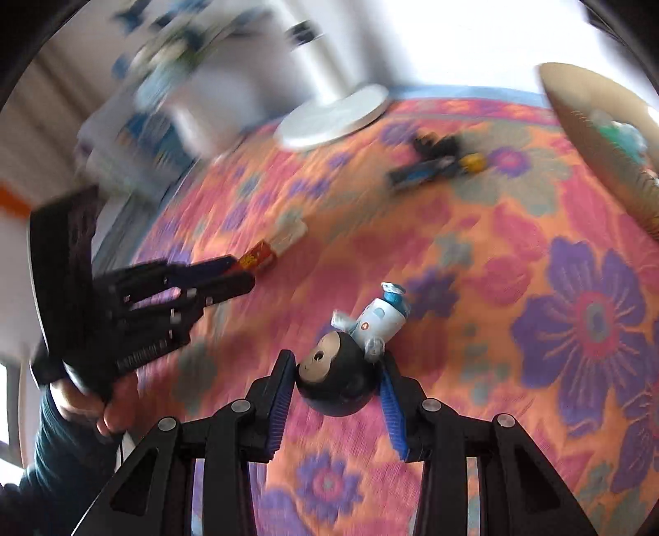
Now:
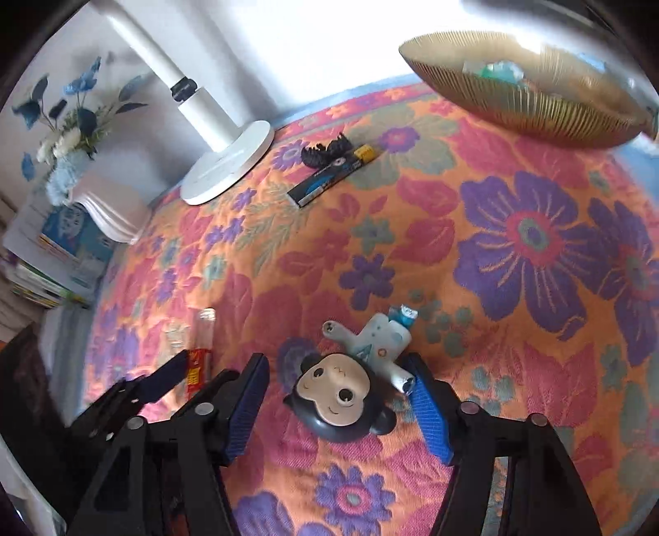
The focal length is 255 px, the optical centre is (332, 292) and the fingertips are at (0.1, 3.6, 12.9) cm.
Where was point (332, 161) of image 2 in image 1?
[440, 155]
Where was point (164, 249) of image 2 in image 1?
[245, 180]
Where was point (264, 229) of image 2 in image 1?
[351, 199]
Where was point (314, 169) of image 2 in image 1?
[419, 156]
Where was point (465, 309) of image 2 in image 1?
[506, 364]
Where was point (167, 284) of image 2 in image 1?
[237, 216]
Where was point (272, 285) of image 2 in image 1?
[340, 258]
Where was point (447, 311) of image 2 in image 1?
[490, 359]
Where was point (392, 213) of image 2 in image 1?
[479, 237]
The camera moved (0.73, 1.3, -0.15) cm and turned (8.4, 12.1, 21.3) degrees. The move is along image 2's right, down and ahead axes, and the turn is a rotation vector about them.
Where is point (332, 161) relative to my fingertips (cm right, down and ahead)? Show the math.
Match in image 1: (440, 155)
Lens distortion: too large to triangulate
Depth by eye ≈ 19.2 cm
Right of the camera ≈ 0.0 cm
Down from the camera ≈ -10.9 cm
From the fingertips = (right, down, depth) - fingertips = (0.0, -10.9, 19.2) - (0.1, 3.6, 12.9) = (-0.1, -14.5, 6.3) cm
Between the fingers? no
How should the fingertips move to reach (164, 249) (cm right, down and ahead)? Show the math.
Match in image 1: (245, 180)
Lens distortion: too large to triangulate
Depth by eye ≈ 26.8 cm
Right of the camera ≈ -21.2 cm
Down from the camera ≈ -5.4 cm
From the fingertips = (right, down, depth) - fingertips = (-21.2, -5.4, 26.8) - (0.1, 3.6, 12.9) = (-21.3, -9.0, 13.9) cm
Between the fingers? no
